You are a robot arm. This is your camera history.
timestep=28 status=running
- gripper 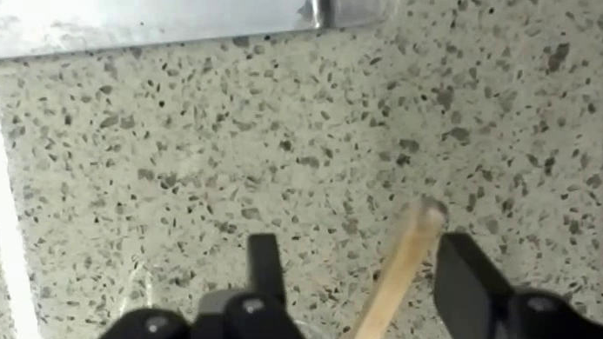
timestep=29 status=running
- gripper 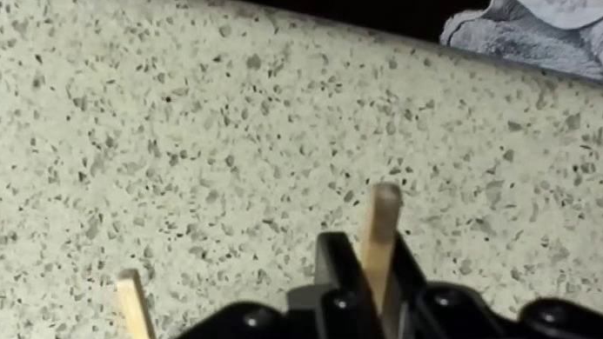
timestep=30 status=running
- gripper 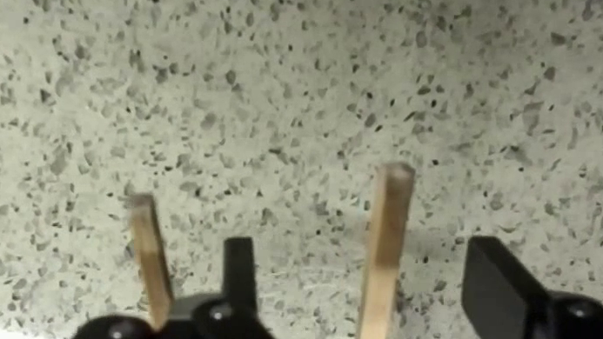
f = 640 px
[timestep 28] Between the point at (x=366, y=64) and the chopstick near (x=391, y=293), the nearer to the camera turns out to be the chopstick near (x=391, y=293).
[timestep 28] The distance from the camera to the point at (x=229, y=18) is 0.382 metres.
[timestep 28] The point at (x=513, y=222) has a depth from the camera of 0.262 metres.
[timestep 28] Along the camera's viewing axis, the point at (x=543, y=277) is 0.267 metres out.
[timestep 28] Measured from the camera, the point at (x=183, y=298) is 0.253 metres away.
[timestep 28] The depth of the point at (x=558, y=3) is 0.250 metres.
